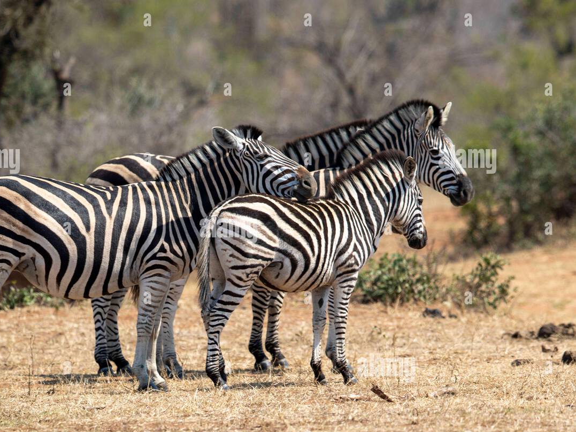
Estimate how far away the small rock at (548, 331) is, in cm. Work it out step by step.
Edges: (536, 336), (558, 327)
Real span ≈ 30.7 cm
Span in the image = sqrt((558 - 536)^2 + (336 - 327)^2) = 24 px
Focal length ≈ 830 px
Distance = focal length * real span / span in the image = 830 * 30.7 / 24 = 1061.7 cm
